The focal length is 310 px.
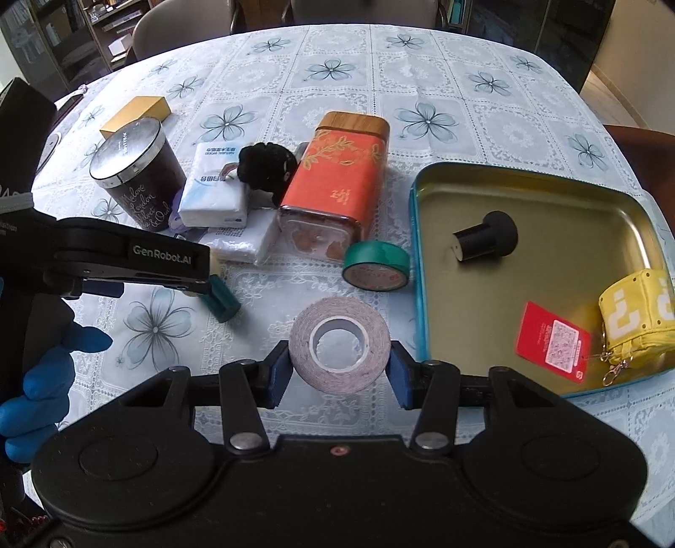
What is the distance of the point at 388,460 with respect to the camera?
5.2cm

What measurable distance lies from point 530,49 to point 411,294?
1.944m

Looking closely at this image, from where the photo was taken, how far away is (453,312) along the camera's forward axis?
0.233 meters

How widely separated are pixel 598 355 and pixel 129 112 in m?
0.641

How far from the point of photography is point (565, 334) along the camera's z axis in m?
0.218

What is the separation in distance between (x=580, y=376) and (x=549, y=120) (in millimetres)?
363

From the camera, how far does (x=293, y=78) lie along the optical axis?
15.53 inches

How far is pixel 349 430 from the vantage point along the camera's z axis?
201 millimetres

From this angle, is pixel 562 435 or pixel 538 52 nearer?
pixel 562 435

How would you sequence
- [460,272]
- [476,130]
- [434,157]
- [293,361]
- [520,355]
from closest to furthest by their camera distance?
[293,361]
[520,355]
[460,272]
[434,157]
[476,130]

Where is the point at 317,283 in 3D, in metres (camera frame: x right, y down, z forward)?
(-0.019, 0.006, 0.252)

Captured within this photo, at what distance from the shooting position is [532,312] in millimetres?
228

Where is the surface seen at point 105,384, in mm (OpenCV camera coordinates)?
(-215, 100, 217)

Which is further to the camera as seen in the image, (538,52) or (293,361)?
(538,52)

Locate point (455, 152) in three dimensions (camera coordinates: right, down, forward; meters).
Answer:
(0.127, -0.135, 0.312)

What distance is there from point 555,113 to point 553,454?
0.519 metres

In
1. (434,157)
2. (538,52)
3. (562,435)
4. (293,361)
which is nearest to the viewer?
(562,435)

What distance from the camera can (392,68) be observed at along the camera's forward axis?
40.0 centimetres

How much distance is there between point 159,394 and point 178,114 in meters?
0.449

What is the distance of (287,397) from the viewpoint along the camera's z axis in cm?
21.4

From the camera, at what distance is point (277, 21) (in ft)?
2.887

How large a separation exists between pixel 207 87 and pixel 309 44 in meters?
0.199

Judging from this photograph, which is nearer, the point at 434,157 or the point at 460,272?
the point at 460,272
